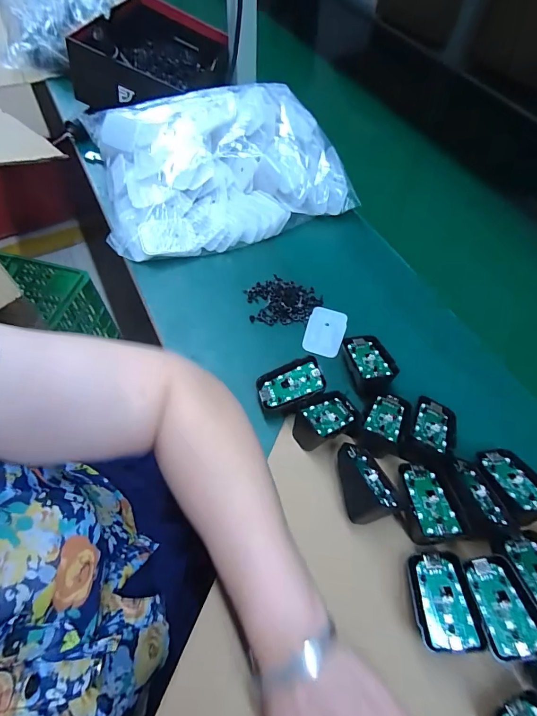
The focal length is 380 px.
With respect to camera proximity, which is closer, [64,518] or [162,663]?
[64,518]

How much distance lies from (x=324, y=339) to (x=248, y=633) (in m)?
0.302

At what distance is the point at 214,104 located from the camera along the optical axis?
0.534 metres

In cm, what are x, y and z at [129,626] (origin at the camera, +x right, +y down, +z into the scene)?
(-11.7, 22.6, 31.8)

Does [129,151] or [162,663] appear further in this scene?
[129,151]

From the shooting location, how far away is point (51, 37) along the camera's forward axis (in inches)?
27.81

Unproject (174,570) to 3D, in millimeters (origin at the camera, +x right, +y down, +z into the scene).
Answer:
(-101, 228, 404)

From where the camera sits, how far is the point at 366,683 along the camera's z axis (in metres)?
0.227

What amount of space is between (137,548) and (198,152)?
18.83 inches

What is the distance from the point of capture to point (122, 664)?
30.7 centimetres

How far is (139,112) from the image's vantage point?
0.535 m

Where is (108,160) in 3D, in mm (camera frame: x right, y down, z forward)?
(-231, -286, 547)

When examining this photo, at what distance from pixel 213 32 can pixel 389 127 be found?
0.421m

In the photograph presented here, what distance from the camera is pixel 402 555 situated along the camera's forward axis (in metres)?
0.332

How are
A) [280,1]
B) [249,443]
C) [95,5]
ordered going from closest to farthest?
[249,443], [95,5], [280,1]

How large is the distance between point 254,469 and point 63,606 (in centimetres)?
14.5

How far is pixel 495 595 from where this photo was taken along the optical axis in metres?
0.301

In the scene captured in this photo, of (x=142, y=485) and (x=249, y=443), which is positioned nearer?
(x=249, y=443)

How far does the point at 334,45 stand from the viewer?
112.3 centimetres

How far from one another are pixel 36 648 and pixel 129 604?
127 millimetres

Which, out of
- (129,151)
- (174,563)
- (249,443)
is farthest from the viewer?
(129,151)

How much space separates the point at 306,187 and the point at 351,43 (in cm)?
89.8

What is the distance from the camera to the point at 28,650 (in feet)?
0.667
